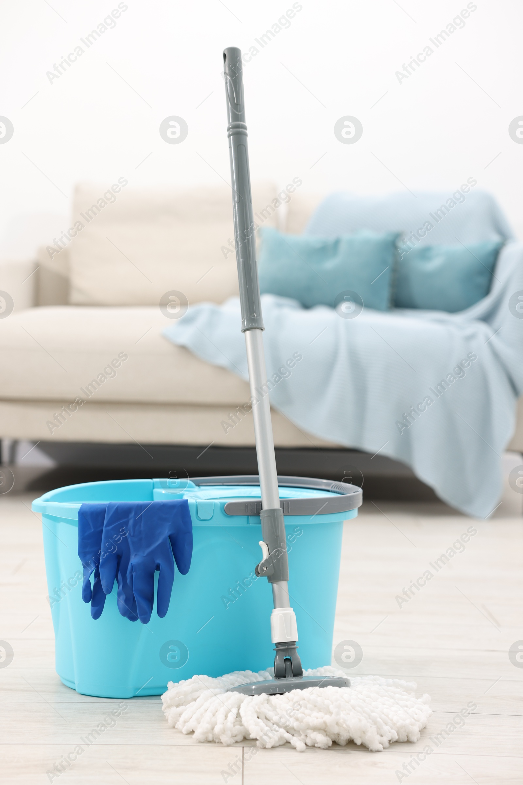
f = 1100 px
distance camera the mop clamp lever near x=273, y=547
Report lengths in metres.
1.49
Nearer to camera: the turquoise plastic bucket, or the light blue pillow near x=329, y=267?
turquoise plastic bucket
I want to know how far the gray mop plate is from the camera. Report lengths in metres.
1.45
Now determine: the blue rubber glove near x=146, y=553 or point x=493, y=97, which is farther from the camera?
point x=493, y=97
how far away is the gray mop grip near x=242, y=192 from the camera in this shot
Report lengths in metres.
1.59
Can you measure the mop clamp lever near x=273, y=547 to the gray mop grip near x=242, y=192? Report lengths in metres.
0.51
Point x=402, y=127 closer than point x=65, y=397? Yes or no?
no
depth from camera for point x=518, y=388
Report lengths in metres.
2.89
